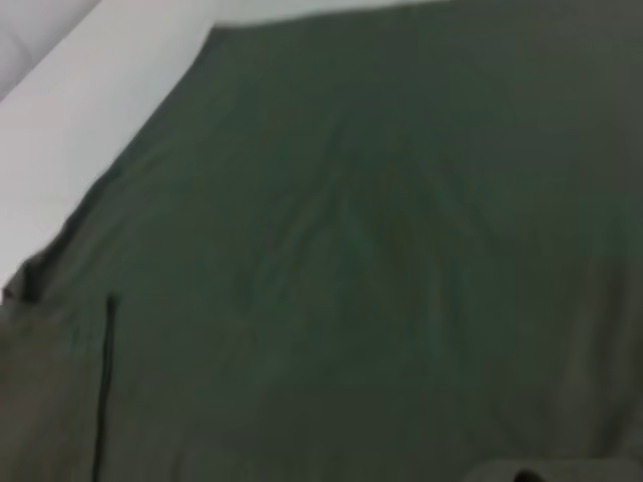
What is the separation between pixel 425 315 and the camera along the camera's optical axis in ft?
1.26

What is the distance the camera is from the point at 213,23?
780 mm

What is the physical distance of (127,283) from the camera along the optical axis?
0.51 m

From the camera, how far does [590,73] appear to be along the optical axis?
0.48m

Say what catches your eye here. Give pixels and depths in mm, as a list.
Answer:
- shirt (382, 252): 431 mm

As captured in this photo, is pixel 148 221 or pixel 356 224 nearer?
pixel 356 224

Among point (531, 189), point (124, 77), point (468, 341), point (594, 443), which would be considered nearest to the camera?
point (594, 443)

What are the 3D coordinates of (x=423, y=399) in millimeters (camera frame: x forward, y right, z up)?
(348, 55, -89)

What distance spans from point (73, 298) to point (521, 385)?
1.202 ft

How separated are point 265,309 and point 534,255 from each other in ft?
0.61

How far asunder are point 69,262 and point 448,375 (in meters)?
0.36

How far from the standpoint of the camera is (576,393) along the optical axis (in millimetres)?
320

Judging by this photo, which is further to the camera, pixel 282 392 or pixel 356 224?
pixel 356 224

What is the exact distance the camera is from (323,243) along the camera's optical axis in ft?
1.50

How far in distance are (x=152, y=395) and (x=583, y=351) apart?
0.906ft

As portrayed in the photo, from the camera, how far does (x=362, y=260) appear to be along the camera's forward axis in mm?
432

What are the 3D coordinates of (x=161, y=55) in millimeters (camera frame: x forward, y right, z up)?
(771, -208, 235)

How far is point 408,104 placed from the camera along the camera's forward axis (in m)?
0.53
